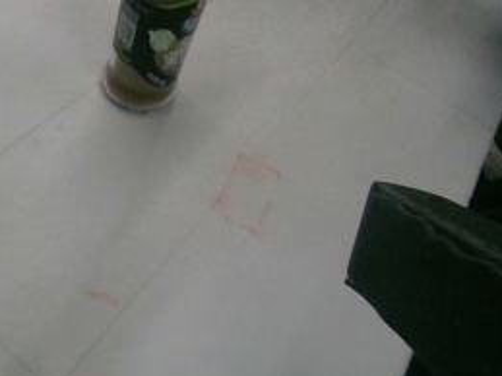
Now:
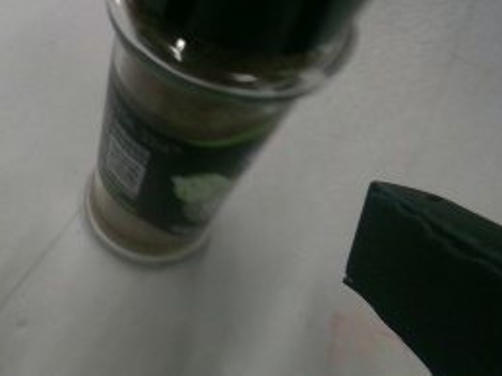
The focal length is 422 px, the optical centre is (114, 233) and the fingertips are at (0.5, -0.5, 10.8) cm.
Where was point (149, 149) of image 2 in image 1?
[138, 12]
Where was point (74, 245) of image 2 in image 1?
[91, 99]
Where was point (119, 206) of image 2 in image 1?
[122, 62]
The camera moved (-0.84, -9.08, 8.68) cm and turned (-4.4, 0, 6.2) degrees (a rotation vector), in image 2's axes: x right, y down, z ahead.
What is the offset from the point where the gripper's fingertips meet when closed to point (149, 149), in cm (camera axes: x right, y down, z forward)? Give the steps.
Same point in image 1: (138, 12)
Lens distortion: small
Corrected for the turn = (138, 12) rotated by (4.4, 0, -6.2) degrees = (112, -32)
Shift in y = -32 − 149 = -181 px
Pixels from centre = -32 − 233 = -265 px
Depth = (focal length × move down − pixels from centre × move ahead) ÷ shift = (422 × (-9.08) − (-265) × 8.68) ÷ (-181) = (-3831.76 − (-2300.2)) ÷ (-181) = -1531.56 ÷ (-181) = 8.5 cm
Right of the camera = (x − centre x) × depth ÷ focal length = (149 − 114) × 8.5 ÷ 422 = 0.7 cm
Down from the camera = (y − centre y) × depth ÷ focal length = (149 − 233) × 8.5 ÷ 422 = -1.7 cm
From the fingertips = (right, down, depth) − fingertips = (0.7, -1.7, 8.5) − (0.5, -0.5, 10.8) = (0.2, -1.2, -2.3) cm
Is that point where the fingertips would close? no
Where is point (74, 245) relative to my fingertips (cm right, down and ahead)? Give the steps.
Same point in image 1: (91, 99)
Lens distortion: small
Corrected for the turn = (91, 99) rotated by (4.4, 0, -6.2) degrees = (74, 66)
Shift in y = 66 − 245 = -179 px
Pixels from centre = 66 − 233 = -167 px
Depth = (focal length × move down − pixels from centre × move ahead) ÷ shift = (422 × (-9.08) − (-167) × 8.68) ÷ (-179) = (-3831.76 − (-1449.56)) ÷ (-179) = -2382.2 ÷ (-179) = 13.3 cm
Right of the camera = (x − centre x) × depth ÷ focal length = (74 − 114) × 13.3 ÷ 422 = -1.3 cm
Down from the camera = (y − centre y) × depth ÷ focal length = (245 − 233) × 13.3 ÷ 422 = 0.4 cm
From the fingertips = (right, down, depth) − fingertips = (-1.3, 0.4, 13.3) − (0.5, -0.5, 10.8) = (-1.8, 0.9, 2.5) cm
Is that point where the fingertips would close? no
